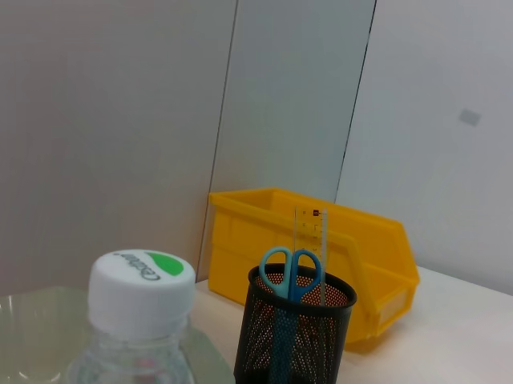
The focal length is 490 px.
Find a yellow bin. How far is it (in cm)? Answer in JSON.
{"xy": [369, 254], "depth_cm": 59.3}
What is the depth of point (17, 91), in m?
0.368
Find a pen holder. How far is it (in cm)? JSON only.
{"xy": [291, 342], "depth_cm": 34.1}
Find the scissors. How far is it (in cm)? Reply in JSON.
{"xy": [287, 290], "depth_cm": 38.6}
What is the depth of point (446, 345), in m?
0.553
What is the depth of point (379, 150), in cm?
89.1
